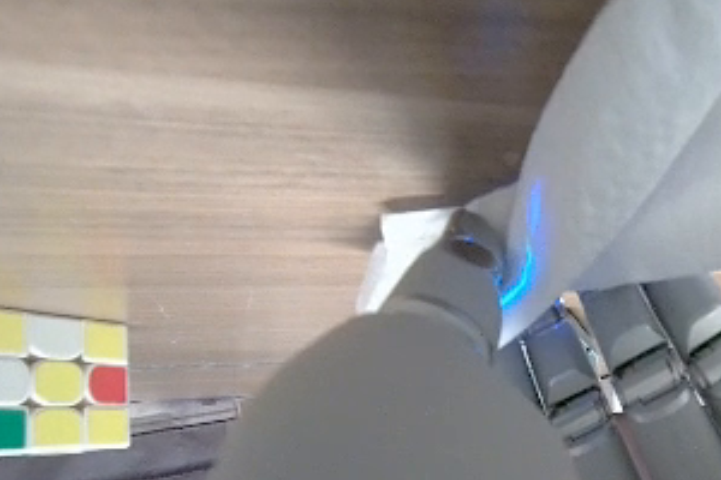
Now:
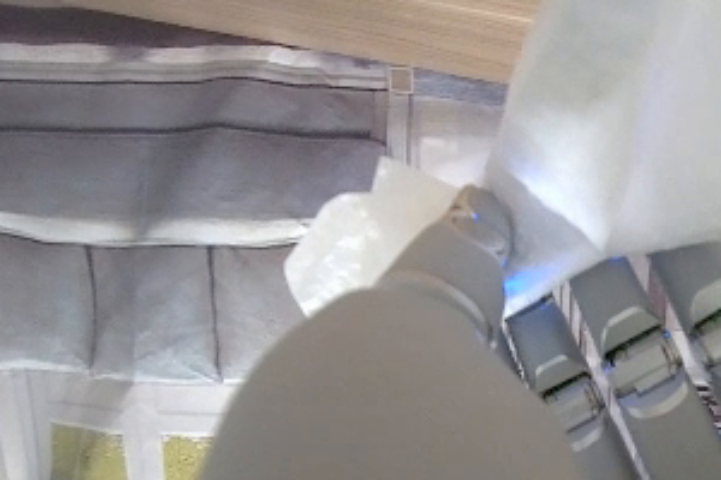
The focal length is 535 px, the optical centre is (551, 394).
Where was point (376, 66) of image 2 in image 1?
[225, 399]
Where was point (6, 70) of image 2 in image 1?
out of view
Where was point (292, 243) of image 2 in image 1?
out of view
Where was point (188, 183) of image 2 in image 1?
out of view
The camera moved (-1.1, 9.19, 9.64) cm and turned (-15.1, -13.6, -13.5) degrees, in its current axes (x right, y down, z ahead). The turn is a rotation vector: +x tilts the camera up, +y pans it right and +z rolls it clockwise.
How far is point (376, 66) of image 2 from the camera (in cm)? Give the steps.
Match in image 1: (225, 399)
Lens distortion: small, but non-square pixels can throw off triangulation
Estimated depth ≈ 60.4 cm
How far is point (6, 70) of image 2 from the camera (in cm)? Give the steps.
Match in image 1: out of view, so can't triangulate
Estimated depth ≈ 62.0 cm
